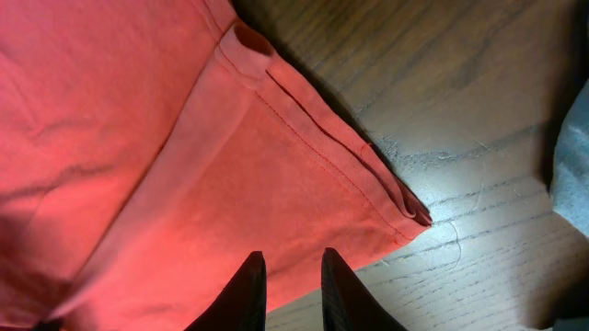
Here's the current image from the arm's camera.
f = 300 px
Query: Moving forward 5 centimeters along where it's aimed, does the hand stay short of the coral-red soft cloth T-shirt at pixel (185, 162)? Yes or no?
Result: yes
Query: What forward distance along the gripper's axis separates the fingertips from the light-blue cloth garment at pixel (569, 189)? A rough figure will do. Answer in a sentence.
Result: The approach depth from the fingertips to the light-blue cloth garment at pixel (569, 189) is about 5 centimeters.
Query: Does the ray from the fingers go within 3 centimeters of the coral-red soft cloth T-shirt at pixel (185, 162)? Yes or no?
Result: no
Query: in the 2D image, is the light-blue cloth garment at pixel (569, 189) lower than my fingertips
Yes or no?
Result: No.
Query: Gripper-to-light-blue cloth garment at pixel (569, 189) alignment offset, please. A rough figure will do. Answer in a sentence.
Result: The end effector points straight at the light-blue cloth garment at pixel (569, 189) after shifting 13 centimeters right and 1 centimeter up.
